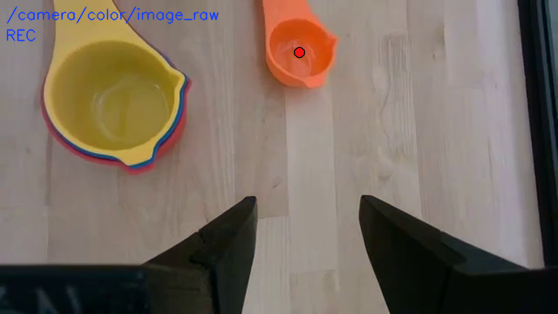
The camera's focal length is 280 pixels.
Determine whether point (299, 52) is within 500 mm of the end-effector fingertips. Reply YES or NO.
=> YES
